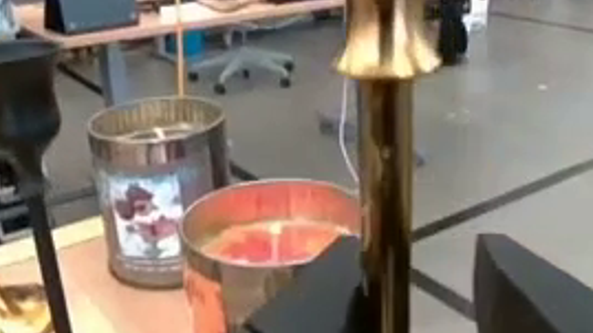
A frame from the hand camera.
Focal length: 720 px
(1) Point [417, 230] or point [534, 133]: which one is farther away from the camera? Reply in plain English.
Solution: Between point [534, 133] and point [417, 230], the one that lies farther from the camera is point [534, 133].
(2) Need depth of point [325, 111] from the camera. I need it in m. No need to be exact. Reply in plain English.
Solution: Relative to the camera, point [325, 111] sits at a depth of 3.6 m.
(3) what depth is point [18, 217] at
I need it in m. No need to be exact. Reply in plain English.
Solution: The estimated depth of point [18, 217] from the camera is 2.2 m.
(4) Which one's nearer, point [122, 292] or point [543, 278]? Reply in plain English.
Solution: Of point [543, 278] and point [122, 292], the one nearer the lens is point [543, 278].
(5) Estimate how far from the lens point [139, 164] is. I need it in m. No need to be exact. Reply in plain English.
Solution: In this image, the depth of point [139, 164] is roughly 0.4 m.
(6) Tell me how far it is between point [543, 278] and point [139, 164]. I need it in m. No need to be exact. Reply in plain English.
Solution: Between point [543, 278] and point [139, 164], the distance is 0.3 m.
